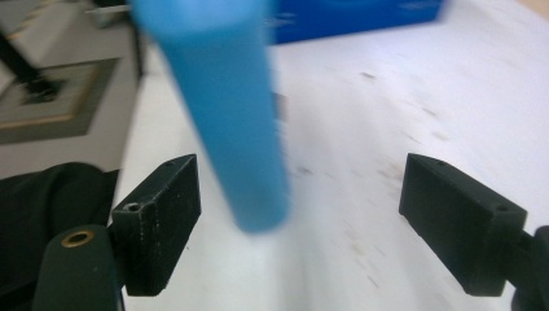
- Give the pixel coordinates of the blurred bottle.
= (227, 117)
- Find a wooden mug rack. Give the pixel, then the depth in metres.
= Not in frame
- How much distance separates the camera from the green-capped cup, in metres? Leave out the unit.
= No green-capped cup in this image
- The point at (143, 224) vs the point at (273, 167): is the first one nearer the camera?
= Yes
